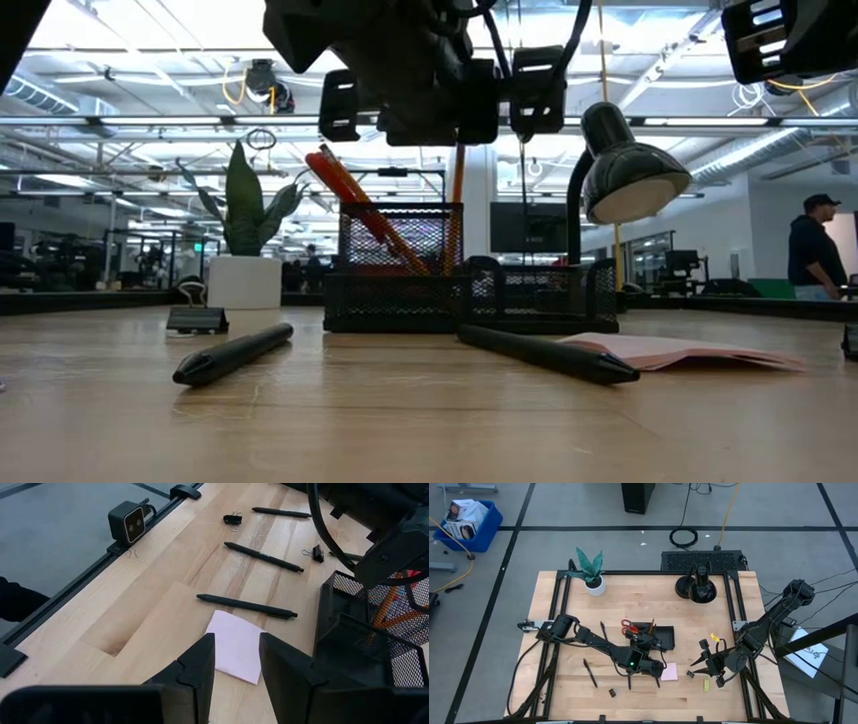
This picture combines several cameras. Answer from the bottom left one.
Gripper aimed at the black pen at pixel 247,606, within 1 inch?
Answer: no
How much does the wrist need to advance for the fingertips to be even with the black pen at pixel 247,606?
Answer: 7.3 inches.
